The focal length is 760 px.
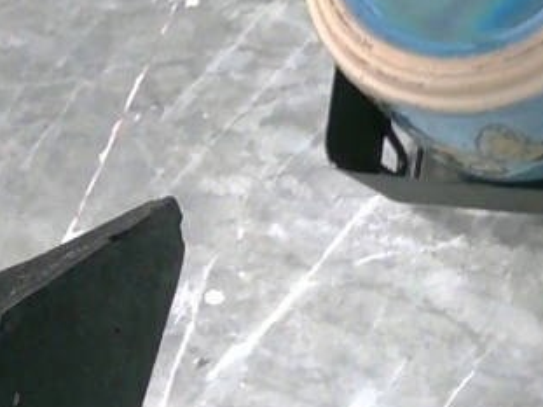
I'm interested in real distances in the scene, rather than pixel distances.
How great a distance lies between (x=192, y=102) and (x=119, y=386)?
0.242 meters

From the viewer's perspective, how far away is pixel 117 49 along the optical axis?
0.388 m

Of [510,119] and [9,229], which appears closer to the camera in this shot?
[510,119]

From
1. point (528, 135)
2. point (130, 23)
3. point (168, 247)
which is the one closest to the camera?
point (168, 247)

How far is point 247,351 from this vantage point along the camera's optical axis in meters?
0.324

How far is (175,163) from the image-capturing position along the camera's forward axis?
0.359 metres

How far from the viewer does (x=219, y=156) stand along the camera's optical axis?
0.349m

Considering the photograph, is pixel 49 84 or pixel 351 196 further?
pixel 49 84

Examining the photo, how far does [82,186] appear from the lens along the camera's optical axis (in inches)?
14.95

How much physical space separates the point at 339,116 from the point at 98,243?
14.3 cm

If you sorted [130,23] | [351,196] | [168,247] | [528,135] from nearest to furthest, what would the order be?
[168,247]
[528,135]
[351,196]
[130,23]

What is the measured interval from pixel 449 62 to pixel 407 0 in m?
0.018

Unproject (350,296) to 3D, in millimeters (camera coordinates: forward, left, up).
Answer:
(308, -32, -37)

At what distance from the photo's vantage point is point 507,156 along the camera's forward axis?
192 millimetres

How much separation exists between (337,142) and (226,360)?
4.66 inches

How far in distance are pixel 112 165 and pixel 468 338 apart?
0.610 feet

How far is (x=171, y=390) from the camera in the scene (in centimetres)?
33.7

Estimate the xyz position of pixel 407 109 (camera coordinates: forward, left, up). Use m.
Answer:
(0.172, -0.031, 0.022)

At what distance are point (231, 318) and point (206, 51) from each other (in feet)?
0.407

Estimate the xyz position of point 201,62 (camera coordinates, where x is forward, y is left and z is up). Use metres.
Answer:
(0.364, 0.032, 0.067)

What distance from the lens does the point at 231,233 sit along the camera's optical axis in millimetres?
338

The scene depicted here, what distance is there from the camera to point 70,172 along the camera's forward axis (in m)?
0.385

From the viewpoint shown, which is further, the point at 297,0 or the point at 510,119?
the point at 297,0
